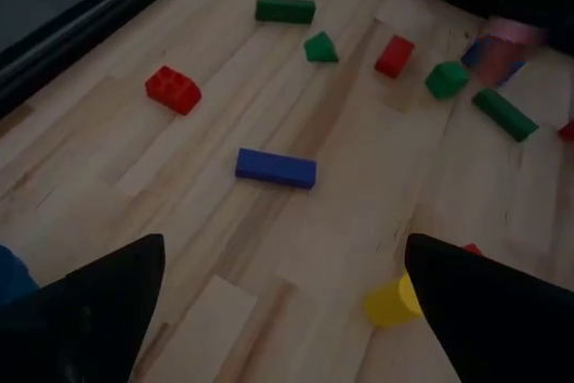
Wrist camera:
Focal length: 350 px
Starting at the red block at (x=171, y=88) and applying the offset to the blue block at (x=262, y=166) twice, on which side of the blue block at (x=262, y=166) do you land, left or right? Right
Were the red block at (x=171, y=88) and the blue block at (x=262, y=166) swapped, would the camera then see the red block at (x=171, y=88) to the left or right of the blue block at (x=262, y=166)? Right
